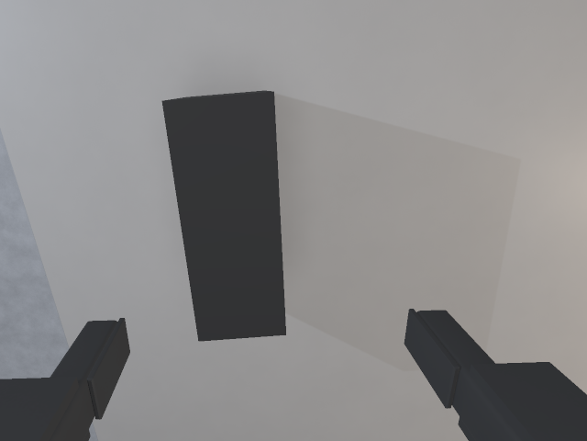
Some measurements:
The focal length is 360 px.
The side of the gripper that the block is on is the left.
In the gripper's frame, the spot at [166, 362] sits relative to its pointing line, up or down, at 164 millimetres down.
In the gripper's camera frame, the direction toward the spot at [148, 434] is down.
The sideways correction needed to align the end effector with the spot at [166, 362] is 85 millimetres to the left.
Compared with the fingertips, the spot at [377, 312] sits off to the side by 116 millimetres to the right.
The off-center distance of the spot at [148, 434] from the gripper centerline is 112 millimetres to the left.
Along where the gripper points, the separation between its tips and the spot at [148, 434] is 174 millimetres.
